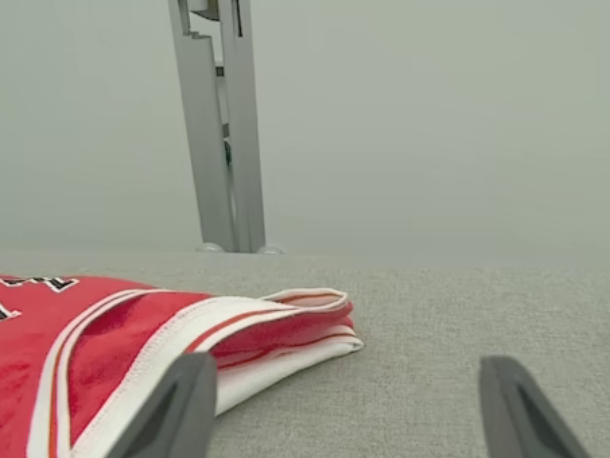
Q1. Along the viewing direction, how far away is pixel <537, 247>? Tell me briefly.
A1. Depth: 0.741 meters.

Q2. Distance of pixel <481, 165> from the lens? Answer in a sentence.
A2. Pixel <481, 165> sits about 0.714 meters away.

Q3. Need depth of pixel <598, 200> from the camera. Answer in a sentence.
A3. That's 0.713 meters.

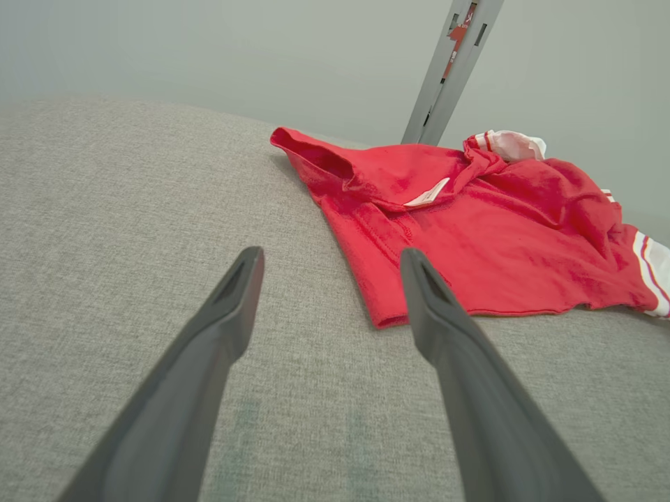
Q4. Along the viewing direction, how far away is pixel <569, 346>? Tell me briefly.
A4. Depth: 0.214 meters.

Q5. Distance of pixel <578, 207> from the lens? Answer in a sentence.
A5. Pixel <578, 207> sits about 0.294 meters away.

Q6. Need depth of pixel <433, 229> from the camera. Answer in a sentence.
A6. That's 0.260 meters.

